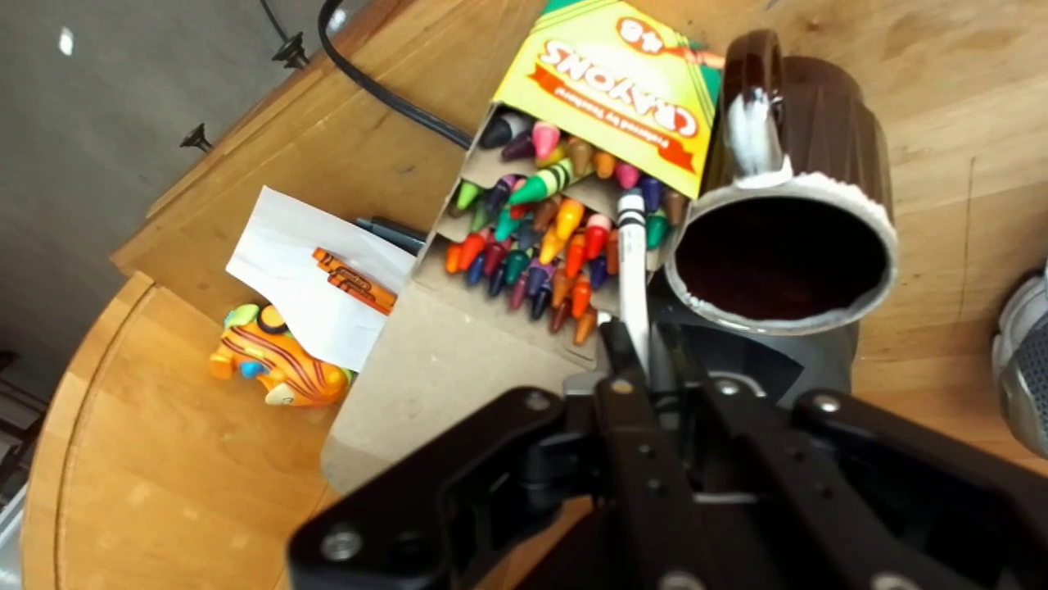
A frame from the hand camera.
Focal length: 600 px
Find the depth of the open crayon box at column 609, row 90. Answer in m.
Approx. 0.206 m.
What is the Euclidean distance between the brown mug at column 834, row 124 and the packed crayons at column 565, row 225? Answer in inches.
Approx. 3.7 in.
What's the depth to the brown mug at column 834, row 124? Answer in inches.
Approx. 7.7 in.
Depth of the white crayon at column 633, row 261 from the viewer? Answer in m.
Approx. 0.188 m.
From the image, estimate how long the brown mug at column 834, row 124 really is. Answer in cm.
Approx. 10.2 cm.
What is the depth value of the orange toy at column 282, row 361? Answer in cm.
Approx. 52.7 cm.
